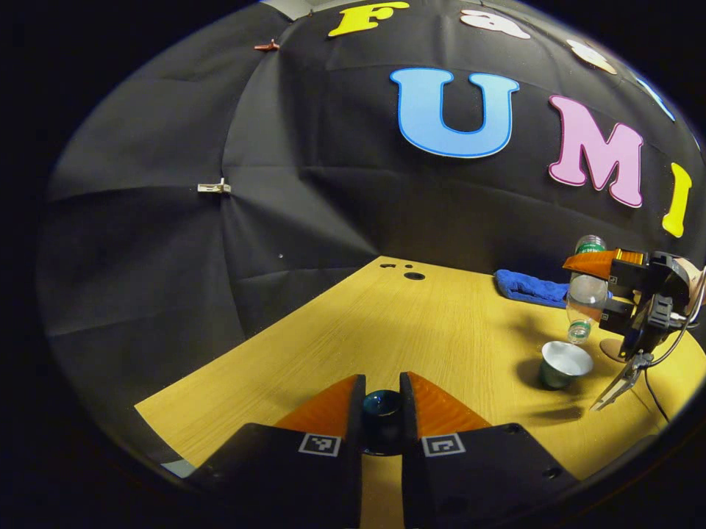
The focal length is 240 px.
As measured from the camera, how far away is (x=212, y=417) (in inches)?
5.79

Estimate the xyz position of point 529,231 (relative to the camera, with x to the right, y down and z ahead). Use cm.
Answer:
(46.5, -10.4, 49.1)

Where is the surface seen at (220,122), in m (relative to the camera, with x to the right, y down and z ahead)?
(-0.391, -0.458, 0.476)

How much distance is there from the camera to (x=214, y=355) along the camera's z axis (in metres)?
0.60

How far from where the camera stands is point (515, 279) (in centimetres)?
51.3

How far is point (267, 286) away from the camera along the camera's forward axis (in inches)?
28.15

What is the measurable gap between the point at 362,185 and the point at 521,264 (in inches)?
20.67

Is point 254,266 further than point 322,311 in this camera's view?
Yes

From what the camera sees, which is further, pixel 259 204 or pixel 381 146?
pixel 259 204

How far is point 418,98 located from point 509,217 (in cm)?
43.2

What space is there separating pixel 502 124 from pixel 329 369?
2.202ft

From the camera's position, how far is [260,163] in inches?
23.64

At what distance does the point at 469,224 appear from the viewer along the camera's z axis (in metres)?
0.57

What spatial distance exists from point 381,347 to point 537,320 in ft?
1.10

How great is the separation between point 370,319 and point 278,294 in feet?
1.50

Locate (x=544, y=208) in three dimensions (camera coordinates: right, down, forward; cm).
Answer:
(48.5, -17.2, 44.2)

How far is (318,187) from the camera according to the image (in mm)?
687

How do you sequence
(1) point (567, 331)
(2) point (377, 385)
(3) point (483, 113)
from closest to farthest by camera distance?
1. (2) point (377, 385)
2. (1) point (567, 331)
3. (3) point (483, 113)

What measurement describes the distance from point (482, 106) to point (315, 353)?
68.6cm

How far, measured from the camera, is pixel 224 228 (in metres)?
0.59

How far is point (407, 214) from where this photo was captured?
2.077ft

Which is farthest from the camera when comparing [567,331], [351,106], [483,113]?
[351,106]

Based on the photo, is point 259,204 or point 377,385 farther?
point 259,204
